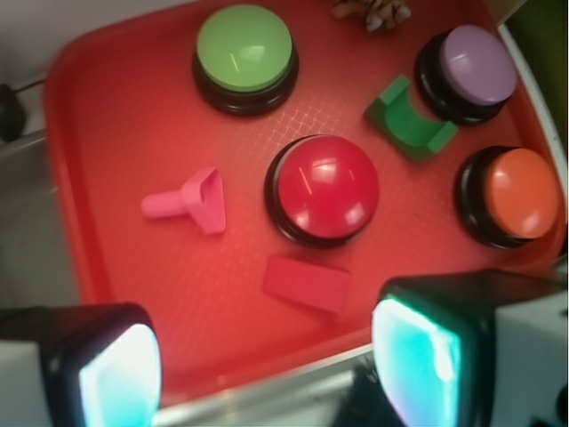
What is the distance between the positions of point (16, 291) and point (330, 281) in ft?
0.83

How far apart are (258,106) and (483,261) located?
0.23 meters

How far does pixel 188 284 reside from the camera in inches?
8.79

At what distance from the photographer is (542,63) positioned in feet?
0.87

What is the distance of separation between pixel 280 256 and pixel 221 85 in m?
0.14

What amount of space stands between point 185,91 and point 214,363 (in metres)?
0.22

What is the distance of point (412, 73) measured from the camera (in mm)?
250

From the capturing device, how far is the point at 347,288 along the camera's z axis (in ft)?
0.69

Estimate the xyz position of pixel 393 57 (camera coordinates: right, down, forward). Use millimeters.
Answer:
(109, -142, 250)

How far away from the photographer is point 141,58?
9.49 inches

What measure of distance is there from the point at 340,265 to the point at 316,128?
112 millimetres

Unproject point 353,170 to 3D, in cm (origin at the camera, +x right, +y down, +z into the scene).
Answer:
(5.8, -3.3, 20.5)

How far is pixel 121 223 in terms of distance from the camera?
0.741 ft

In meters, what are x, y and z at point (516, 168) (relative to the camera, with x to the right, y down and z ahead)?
(0.192, -0.038, 0.213)

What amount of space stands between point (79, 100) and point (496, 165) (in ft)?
1.12

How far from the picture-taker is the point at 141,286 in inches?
8.73

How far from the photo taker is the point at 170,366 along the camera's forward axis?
0.710ft

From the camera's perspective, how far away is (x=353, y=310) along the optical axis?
0.23 metres
